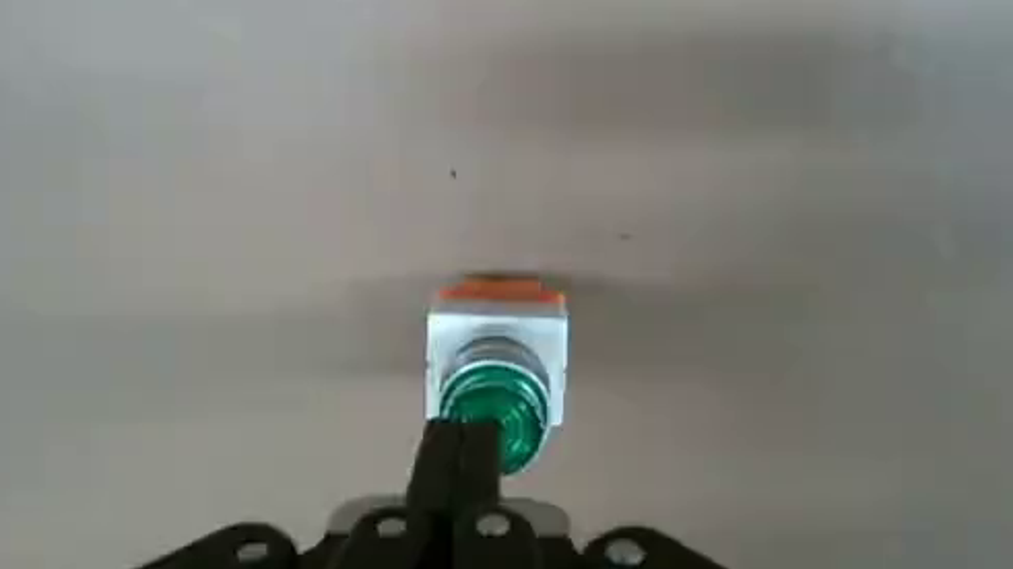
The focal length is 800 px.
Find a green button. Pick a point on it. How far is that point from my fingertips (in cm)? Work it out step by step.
Where the fingertips would meet: pixel (466, 462), depth ≈ 15.6 cm
Green button: pixel (489, 392), depth ≈ 18.5 cm
Ahead = object depth − fingertip depth = 18.5 − 15.6 = 2.9 cm
Right of the fingertips ≈ 0.4 cm
Down from the fingertips ≈ -0.7 cm
Straight-line distance = √(ahead² + right² + down²) = √(2.9² + 0.4² + (-0.7)²) = 3.0 cm
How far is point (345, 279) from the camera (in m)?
0.252
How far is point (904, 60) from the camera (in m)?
0.238
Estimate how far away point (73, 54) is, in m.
0.239
